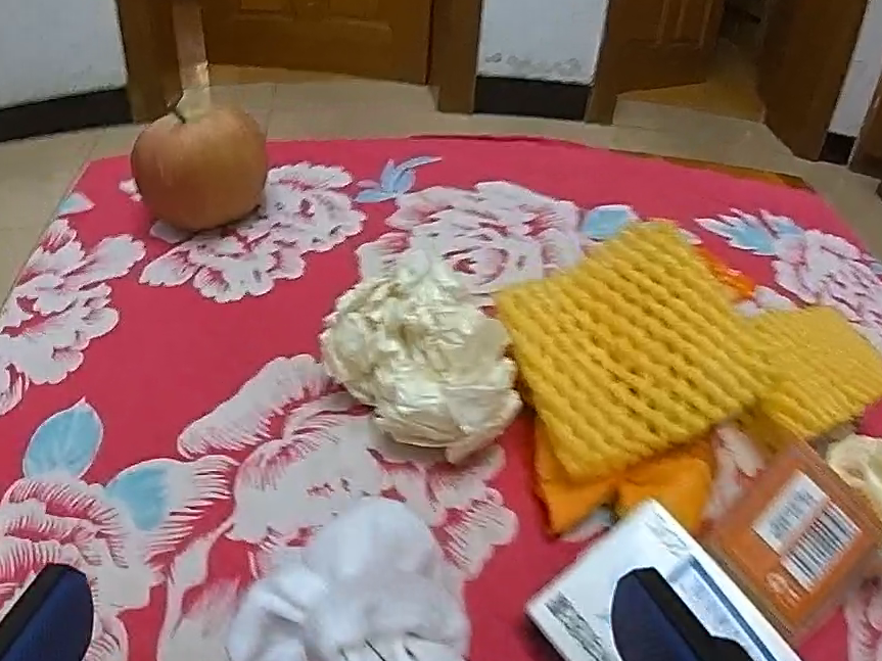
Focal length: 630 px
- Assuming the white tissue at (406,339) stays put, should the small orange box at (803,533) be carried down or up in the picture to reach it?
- Up.
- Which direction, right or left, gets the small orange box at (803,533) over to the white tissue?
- Left.
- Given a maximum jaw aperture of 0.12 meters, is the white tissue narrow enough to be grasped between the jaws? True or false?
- True.
